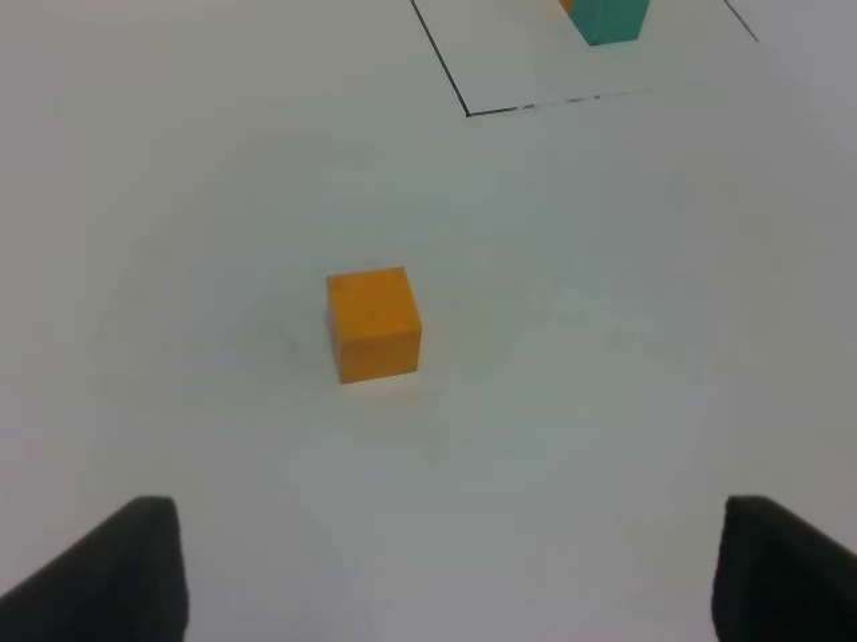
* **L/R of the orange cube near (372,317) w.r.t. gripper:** left
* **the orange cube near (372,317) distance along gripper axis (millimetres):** 252
